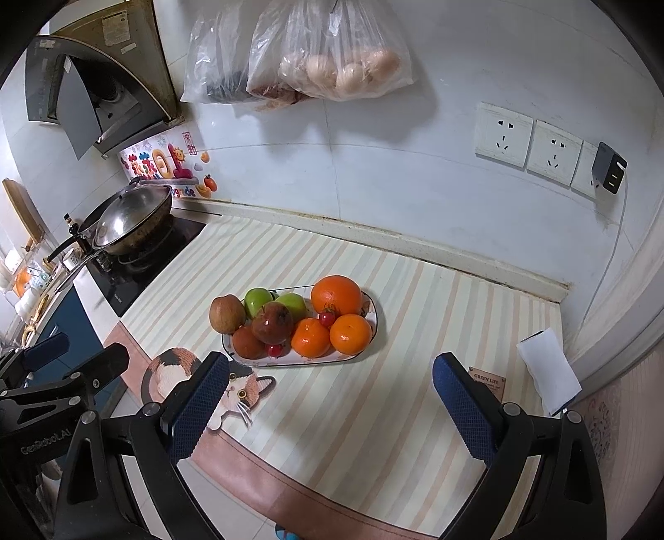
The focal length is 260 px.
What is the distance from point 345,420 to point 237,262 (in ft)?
1.465

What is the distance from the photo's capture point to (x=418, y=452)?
0.962ft

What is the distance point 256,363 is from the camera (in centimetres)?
39.8

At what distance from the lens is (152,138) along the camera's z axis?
2.148 ft

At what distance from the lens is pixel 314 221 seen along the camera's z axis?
2.022 ft

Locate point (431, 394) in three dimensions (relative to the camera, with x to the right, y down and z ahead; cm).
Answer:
(15.8, 17.5, 34.9)

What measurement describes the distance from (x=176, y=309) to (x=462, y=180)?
2.169 ft

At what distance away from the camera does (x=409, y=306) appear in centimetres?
46.5

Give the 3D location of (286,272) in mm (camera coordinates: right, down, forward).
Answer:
(-98, -22, 565)

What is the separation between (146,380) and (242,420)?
0.829ft

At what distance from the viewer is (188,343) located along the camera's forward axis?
465 mm

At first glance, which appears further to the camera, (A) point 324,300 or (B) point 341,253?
(B) point 341,253

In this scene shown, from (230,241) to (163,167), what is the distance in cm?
49.5

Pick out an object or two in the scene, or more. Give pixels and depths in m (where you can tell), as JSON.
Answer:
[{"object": "small label", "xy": [487, 380]}, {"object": "pomegranate", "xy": [273, 322], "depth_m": 0.368}, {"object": "brown pear", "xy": [226, 314], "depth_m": 0.399}, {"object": "white oval plate", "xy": [372, 308], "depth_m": 0.441}]

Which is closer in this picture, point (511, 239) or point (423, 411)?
point (423, 411)

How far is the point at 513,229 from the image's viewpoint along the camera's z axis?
0.382 m

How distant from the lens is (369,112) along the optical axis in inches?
14.31

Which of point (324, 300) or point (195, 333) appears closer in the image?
point (324, 300)
